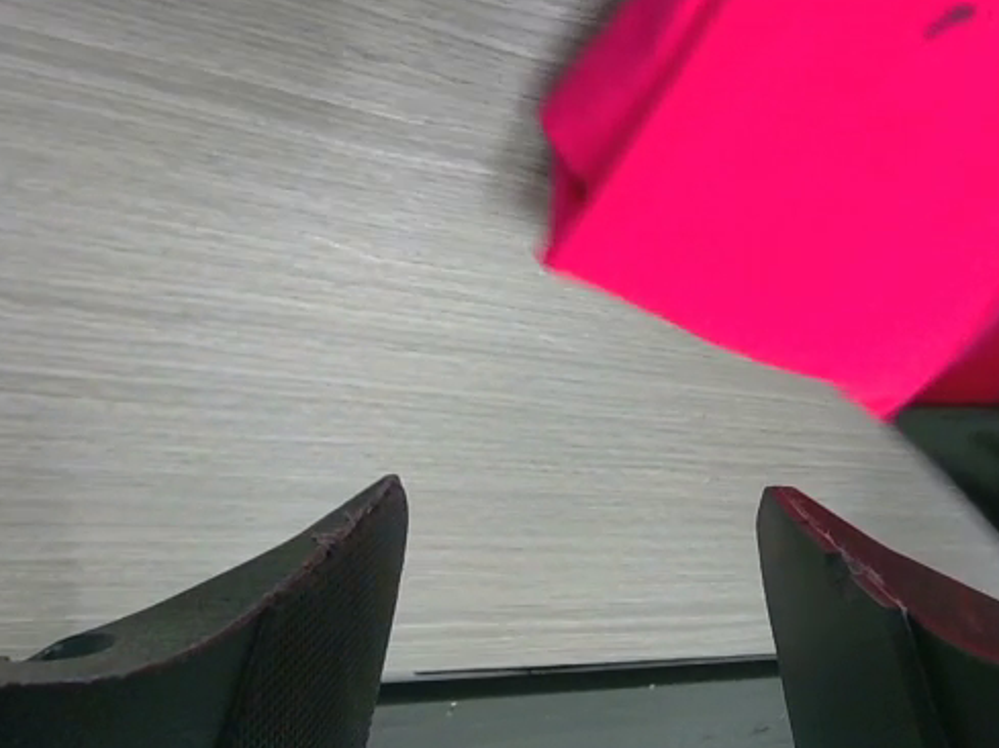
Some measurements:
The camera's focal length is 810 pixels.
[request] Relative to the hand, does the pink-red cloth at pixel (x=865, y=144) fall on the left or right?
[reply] Right.
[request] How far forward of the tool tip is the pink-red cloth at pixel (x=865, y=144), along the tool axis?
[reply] 14.1 centimeters.
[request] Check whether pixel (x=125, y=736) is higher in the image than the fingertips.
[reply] No.
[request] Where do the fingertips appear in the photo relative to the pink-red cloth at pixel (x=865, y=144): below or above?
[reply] Below.
